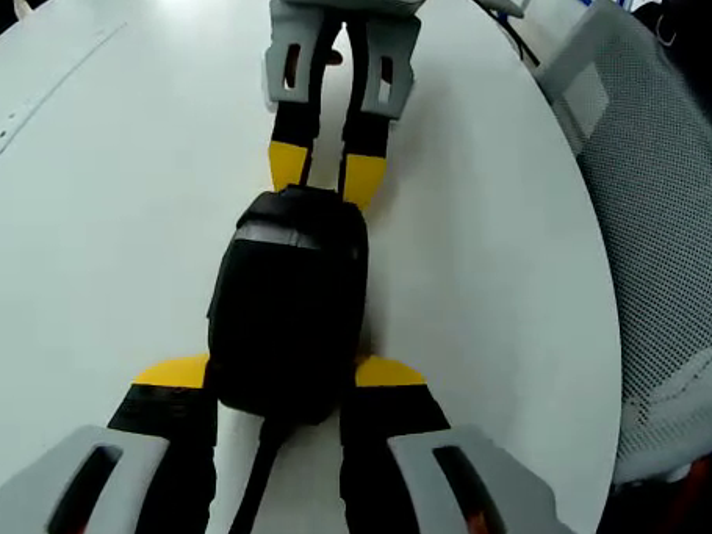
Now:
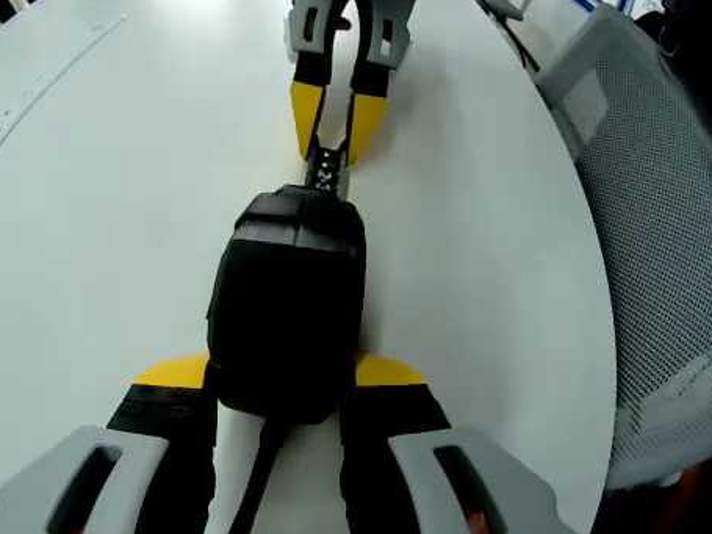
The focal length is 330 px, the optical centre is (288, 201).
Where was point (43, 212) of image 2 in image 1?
[46, 216]
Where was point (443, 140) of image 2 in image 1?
[443, 139]
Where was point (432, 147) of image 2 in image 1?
[432, 147]
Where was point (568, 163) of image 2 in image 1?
[570, 158]
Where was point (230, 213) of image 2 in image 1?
[231, 215]
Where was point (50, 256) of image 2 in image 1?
[54, 259]
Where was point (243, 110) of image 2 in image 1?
[243, 113]
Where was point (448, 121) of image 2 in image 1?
[448, 120]
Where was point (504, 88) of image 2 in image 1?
[504, 86]
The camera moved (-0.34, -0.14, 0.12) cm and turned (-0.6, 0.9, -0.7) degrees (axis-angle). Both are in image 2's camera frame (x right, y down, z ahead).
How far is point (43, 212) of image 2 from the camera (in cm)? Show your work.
Same point in image 1: (46, 216)
Lens distortion: too large to triangulate
Depth ~ 20.7 cm
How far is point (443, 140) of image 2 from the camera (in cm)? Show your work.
Same point in image 1: (443, 139)
Lens distortion: too large to triangulate
Depth ~ 24.6 cm
